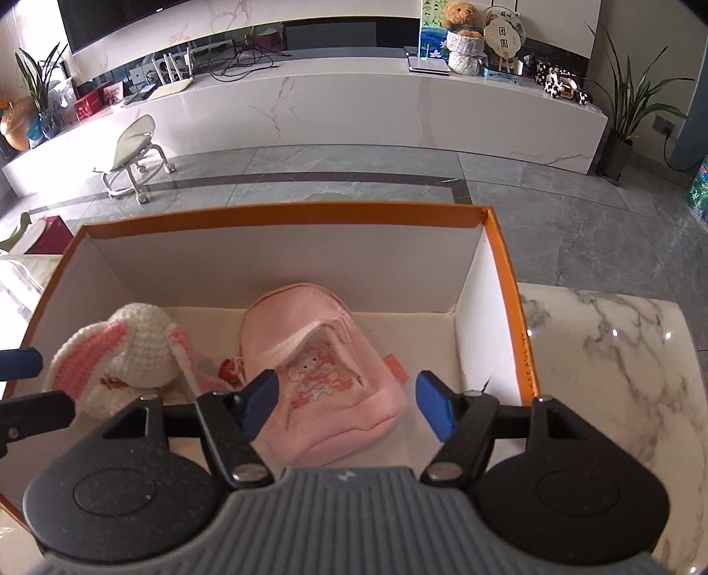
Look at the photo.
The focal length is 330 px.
1. What distance is the orange-rimmed box at 282,212 from the camera at in cm? Answer in a sentence.
In camera coordinates, the orange-rimmed box at 282,212 has a depth of 18.3 cm.
2. As seen in the photo, which lies farther from the camera: the pink mini backpack at 327,376 or the grey tiled floor at 351,178? Answer in a sentence.
Of the pink mini backpack at 327,376 and the grey tiled floor at 351,178, the camera is farther from the grey tiled floor.
3. Which is closer: pixel 609,139, pixel 131,245? Answer in a sentence.
In the depth comparison of pixel 609,139 and pixel 131,245, the closer one is pixel 131,245.
4. Estimate, in the real 3D scene, the distance from the long marble console at 355,102 to the pink mini backpack at 327,376. (Unit: cm) Answer in a sentence.
The straight-line distance between the long marble console at 355,102 and the pink mini backpack at 327,376 is 113.0 cm.
5. Give me the range from the camera to the long marble console at 355,102. (Unit: cm) Answer in a sentence.
The distance from the camera to the long marble console at 355,102 comes out to 102.9 cm.
6. From the viewpoint of this shot, is pixel 463,199 under 200 cm away? True or false?
True.
7. Pick the farther one: pixel 581,165 or pixel 321,353. Answer in a sentence.
Between pixel 581,165 and pixel 321,353, the one lying at greater depth is pixel 581,165.
